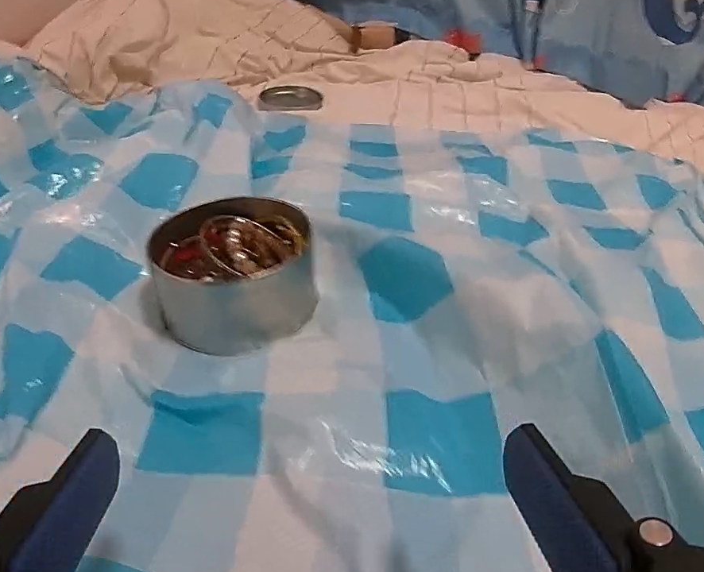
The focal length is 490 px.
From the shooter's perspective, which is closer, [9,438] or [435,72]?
[9,438]

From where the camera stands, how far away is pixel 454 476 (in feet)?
0.63

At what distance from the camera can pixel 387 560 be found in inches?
6.05

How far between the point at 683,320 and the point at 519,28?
2.979ft

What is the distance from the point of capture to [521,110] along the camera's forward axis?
2.361ft

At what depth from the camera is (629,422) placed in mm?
167

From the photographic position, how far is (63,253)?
281mm

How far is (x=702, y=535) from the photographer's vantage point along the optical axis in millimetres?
129

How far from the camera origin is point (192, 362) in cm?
24.7

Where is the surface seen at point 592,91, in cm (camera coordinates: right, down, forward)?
(52.5, -41.8, 90.7)

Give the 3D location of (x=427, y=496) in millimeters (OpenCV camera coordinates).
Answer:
(32, 84, 183)

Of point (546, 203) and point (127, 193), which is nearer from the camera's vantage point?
point (127, 193)

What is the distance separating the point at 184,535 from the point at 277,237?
0.19 metres

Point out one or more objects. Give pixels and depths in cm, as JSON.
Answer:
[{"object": "round metal tin", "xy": [235, 297], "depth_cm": 24.1}, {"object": "blue-and-white checked plastic sheet", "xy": [547, 323], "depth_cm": 21.8}]

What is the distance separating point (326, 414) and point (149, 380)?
0.09m

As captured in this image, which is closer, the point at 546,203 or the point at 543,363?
the point at 543,363

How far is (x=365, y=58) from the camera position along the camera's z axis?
2.930 ft

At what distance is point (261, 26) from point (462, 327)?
94.5cm
